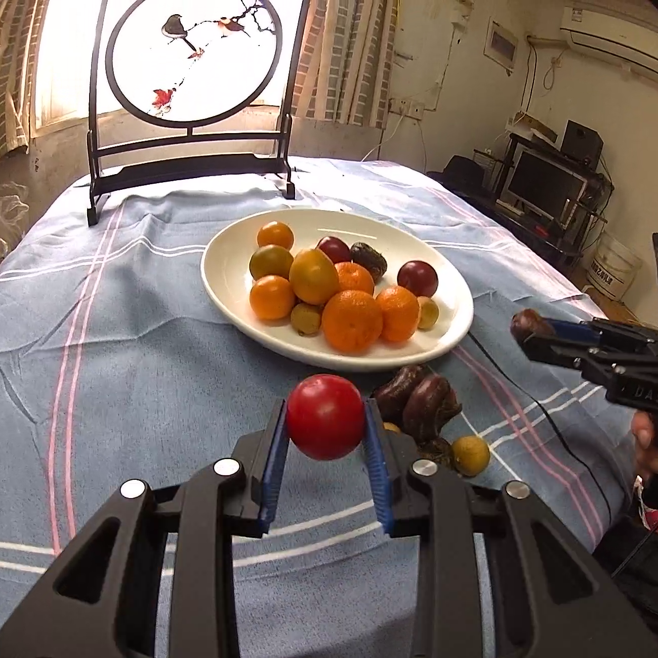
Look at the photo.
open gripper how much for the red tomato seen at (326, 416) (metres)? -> It's about 0.028m across.
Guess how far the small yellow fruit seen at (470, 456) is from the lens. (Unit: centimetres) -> Roughly 16.7cm.
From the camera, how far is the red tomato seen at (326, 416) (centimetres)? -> The depth is 10.3cm.
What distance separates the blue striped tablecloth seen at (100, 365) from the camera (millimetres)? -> Looks like 191mm.
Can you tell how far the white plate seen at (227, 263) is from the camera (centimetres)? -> It's 28.2cm away.
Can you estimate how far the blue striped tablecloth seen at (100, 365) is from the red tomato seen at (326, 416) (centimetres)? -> I get 19.1cm.
